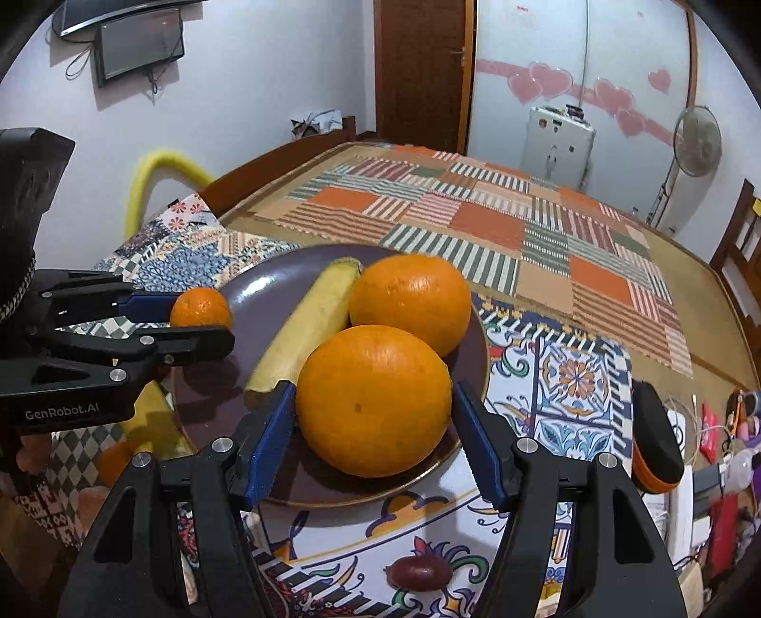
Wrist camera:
the purple plate distance to camera - 21.1 centimeters.
gripper opening for the large orange located at 374,391 - 5.8 centimeters.
the banana located at 321,314 or the large orange located at 374,391 nearer camera - The large orange.
